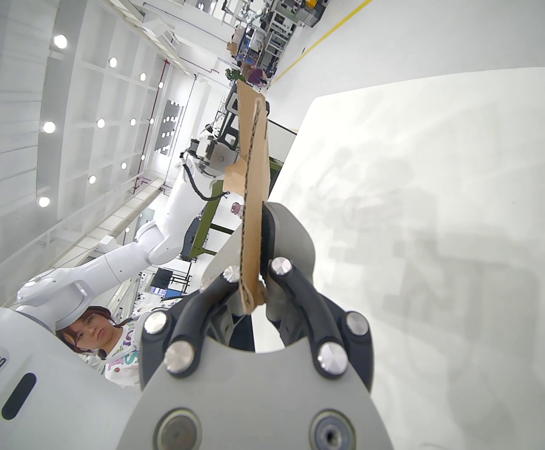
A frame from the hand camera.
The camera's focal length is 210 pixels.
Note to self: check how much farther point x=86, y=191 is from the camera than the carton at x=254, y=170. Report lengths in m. About 4.52 m.
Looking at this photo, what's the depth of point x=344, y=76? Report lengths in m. About 1.59 m.
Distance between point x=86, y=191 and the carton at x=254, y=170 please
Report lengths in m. About 6.28 m.
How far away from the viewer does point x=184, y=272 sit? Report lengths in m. About 4.71 m.
